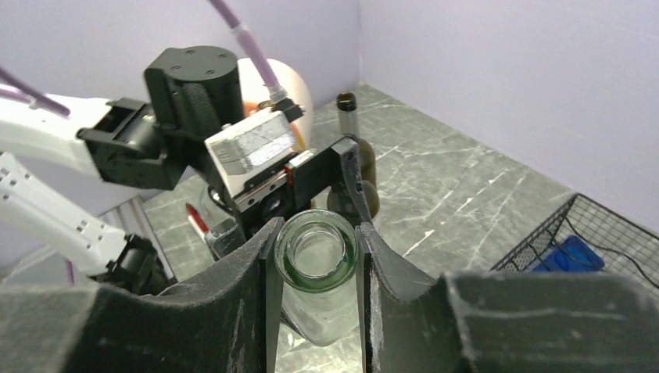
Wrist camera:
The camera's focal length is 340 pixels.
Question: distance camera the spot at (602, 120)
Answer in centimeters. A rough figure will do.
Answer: About 57 centimeters.

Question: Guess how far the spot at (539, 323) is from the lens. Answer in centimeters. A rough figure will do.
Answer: I'd say 3 centimeters.

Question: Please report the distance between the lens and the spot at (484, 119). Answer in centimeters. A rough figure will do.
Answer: Approximately 76 centimeters.

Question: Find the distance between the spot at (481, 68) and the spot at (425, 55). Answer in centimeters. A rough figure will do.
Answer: Just about 15 centimeters.

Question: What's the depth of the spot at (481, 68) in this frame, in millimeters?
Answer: The camera is 708 millimeters from the spot at (481, 68).

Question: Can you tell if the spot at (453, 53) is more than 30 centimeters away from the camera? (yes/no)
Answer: yes

